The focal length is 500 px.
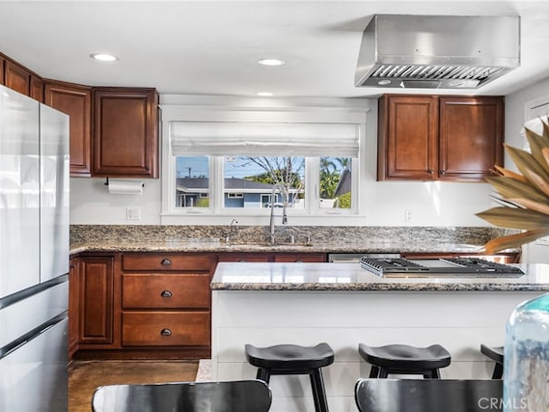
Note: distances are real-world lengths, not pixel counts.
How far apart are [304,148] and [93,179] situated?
1882 millimetres

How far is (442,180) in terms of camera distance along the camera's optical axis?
14.1 feet

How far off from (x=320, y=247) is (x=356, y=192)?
927 millimetres

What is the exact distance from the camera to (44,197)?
238 cm

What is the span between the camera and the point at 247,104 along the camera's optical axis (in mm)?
4363

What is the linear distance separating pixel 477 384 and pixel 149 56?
8.77 feet

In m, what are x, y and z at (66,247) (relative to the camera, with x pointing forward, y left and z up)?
(2.65, 1.11, -0.22)

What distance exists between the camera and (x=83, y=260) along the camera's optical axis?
12.3 ft

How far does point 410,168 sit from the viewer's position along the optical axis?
166 inches

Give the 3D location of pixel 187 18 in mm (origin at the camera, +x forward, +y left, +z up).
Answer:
(2492, 436, 940)

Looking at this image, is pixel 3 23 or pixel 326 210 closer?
pixel 3 23

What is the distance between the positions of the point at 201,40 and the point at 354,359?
1.90 m

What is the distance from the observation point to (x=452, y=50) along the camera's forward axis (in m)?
2.35

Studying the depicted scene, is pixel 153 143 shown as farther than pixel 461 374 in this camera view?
Yes

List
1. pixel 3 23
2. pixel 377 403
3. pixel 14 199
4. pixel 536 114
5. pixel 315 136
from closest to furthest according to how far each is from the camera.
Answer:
pixel 377 403, pixel 14 199, pixel 3 23, pixel 536 114, pixel 315 136

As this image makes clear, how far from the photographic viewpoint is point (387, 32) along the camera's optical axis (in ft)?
7.69

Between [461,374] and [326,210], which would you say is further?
[326,210]

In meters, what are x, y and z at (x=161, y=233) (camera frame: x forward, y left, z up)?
(4.40, 1.00, -0.25)

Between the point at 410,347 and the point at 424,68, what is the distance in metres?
1.32

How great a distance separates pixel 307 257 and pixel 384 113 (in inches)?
57.0

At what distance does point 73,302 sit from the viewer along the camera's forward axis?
11.9 ft

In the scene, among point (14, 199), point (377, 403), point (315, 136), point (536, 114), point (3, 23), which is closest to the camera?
point (377, 403)

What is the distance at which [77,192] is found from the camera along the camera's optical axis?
4.35 metres
